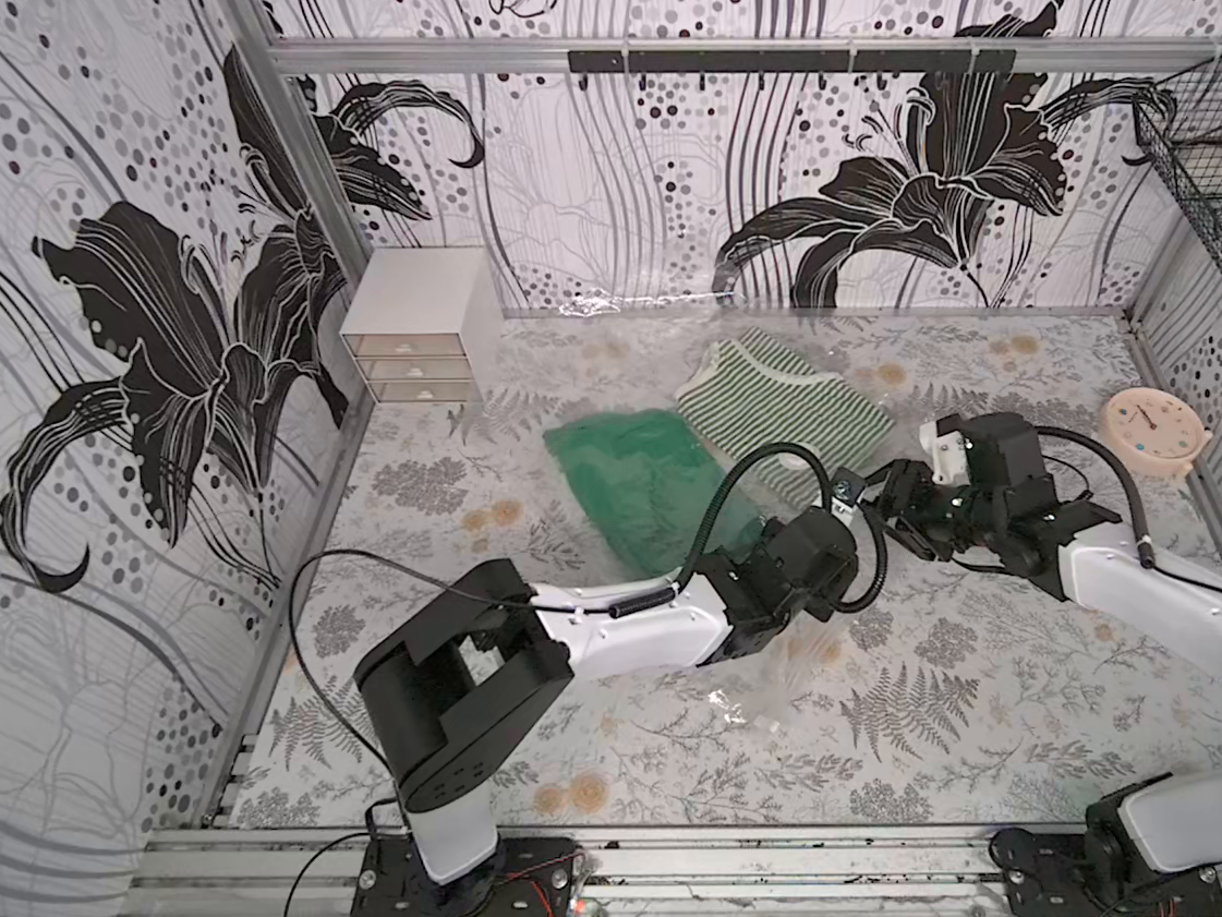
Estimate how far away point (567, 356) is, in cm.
118.1
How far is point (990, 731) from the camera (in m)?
0.842
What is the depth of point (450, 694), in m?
0.483
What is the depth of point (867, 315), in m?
1.237
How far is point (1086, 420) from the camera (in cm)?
110.2
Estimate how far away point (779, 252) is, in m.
1.193
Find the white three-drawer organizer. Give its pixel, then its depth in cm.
(421, 324), 102.5 cm
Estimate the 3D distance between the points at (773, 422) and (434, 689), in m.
0.679
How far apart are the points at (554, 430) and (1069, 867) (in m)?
0.769
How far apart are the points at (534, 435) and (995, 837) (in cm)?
71.8
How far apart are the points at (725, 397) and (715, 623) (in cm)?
55.2
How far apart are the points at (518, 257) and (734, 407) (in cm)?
39.7
